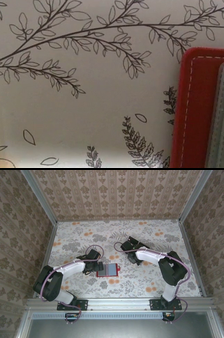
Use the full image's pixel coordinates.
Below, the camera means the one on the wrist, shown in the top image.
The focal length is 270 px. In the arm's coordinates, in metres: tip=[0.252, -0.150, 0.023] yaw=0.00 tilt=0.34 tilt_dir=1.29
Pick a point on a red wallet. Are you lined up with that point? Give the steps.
Red wallet: at (196, 127)
Where the gripper would land: (126, 142)
Offset right in the picture ≈ 0.026 m
Offset up in the picture ≈ 0.007 m
Picture right, in the arm's axes = (cos(yaw), sin(yaw)) = (cos(0.00), sin(0.00)) = (1.000, 0.000)
Picture up, in the arm's axes = (-sin(yaw), cos(yaw)) = (0.000, 1.000)
Move = offset right × picture right + offset up × picture up = 0.026 × (1.000, 0.000) + 0.007 × (0.000, 1.000) = (0.026, 0.007) m
Target = tip + move = (0.252, -0.150) + (0.026, 0.007) = (0.278, -0.143) m
Distance to move = √(0.026² + 0.007²) = 0.027 m
Lined up (within 0.02 m)? 0.027 ≥ 0.02, so no
